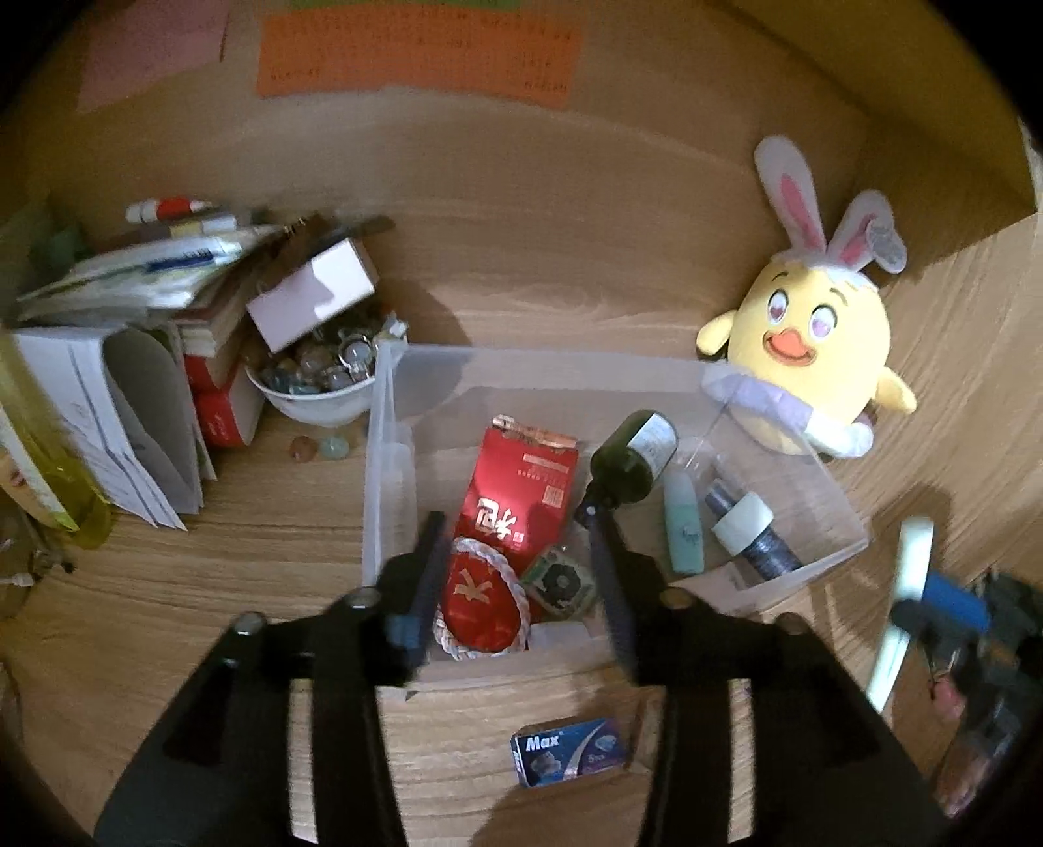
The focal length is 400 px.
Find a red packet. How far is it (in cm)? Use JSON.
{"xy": [522, 489], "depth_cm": 21.6}
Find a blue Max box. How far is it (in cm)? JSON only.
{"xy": [571, 750], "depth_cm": 13.3}
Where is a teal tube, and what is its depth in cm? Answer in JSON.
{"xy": [682, 528], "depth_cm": 22.5}
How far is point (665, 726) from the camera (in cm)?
4.5
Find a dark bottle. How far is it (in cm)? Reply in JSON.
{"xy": [630, 457], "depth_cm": 22.4}
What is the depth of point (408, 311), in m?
0.295
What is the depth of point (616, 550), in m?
0.096
